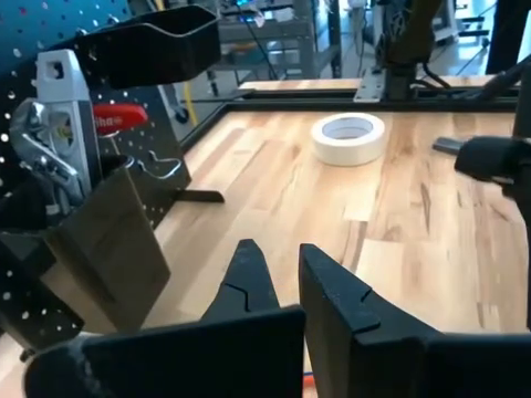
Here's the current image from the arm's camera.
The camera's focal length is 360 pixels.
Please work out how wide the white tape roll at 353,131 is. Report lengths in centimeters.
11 centimeters
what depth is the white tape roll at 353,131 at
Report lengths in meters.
0.60 meters from the camera.
